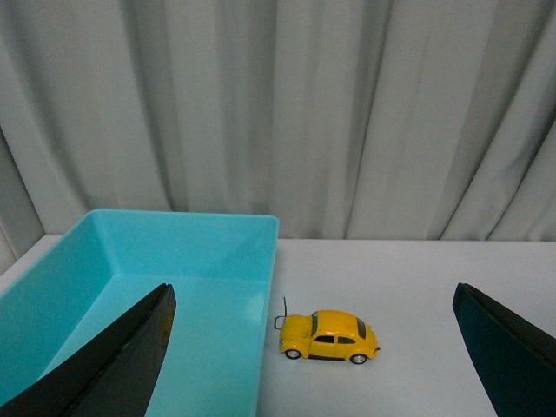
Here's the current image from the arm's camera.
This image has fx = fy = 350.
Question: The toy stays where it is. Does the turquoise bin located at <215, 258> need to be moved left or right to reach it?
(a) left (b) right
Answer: b

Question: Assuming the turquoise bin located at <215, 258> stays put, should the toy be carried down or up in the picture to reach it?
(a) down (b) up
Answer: b

